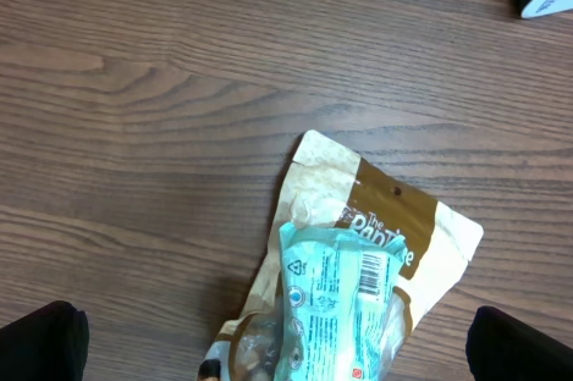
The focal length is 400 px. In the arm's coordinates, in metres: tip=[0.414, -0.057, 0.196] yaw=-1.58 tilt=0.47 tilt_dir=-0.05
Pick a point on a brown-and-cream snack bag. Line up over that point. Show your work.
Brown-and-cream snack bag: at (337, 194)
Where the gripper would land: (263, 234)
Error right in the image ≈ 0.049 m
Error up in the image ≈ 0.030 m
Image right, in the arm's axes = (cos(yaw), sin(yaw)) = (cos(-1.58), sin(-1.58)) = (-0.009, -1.000)
Image up, in the arm's axes = (-sin(yaw), cos(yaw)) = (1.000, -0.009)
Move = error right · image right + error up · image up = 0.049 · (-0.009, -1.000) + 0.030 · (1.000, -0.009) = (0.030, -0.049) m
Goal = tip + move = (0.414, -0.057) + (0.030, -0.049) = (0.444, -0.106) m
Length of the move = √(0.030² + (-0.049)²) = 0.057 m
Lined up to begin with (within 0.02 m)? 0.057 ≥ 0.02, so no
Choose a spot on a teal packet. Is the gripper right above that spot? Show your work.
Teal packet: at (340, 270)
Where the gripper would land: (263, 234)
Error right in the image ≈ 0.047 m
Error up in the image ≈ -0.016 m
Image right, in the arm's axes = (cos(yaw), sin(yaw)) = (cos(-1.58), sin(-1.58)) = (-0.009, -1.000)
Image up, in the arm's axes = (-sin(yaw), cos(yaw)) = (1.000, -0.009)
Move = error right · image right + error up · image up = 0.047 · (-0.009, -1.000) + (-0.016) · (1.000, -0.009) = (-0.016, -0.047) m
Goal = tip + move = (0.414, -0.057) + (-0.016, -0.047) = (0.398, -0.104) m
Length of the move = √((-0.016)² + (-0.047)²) = 0.050 m
Lined up (within 0.02 m)? 0.050 ≥ 0.02, so no
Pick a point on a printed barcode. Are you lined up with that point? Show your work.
Printed barcode: at (370, 282)
Where the gripper would land: (263, 234)
Error right in the image ≈ 0.065 m
Error up in the image ≈ -0.022 m
Image right, in the arm's axes = (cos(yaw), sin(yaw)) = (cos(-1.58), sin(-1.58)) = (-0.009, -1.000)
Image up, in the arm's axes = (-sin(yaw), cos(yaw)) = (1.000, -0.009)
Move = error right · image right + error up · image up = 0.065 · (-0.009, -1.000) + (-0.022) · (1.000, -0.009) = (-0.023, -0.065) m
Goal = tip + move = (0.414, -0.057) + (-0.023, -0.065) = (0.391, -0.122) m
Length of the move = √((-0.023)² + (-0.065)²) = 0.069 m
Lined up (within 0.02 m)? 0.069 ≥ 0.02, so no
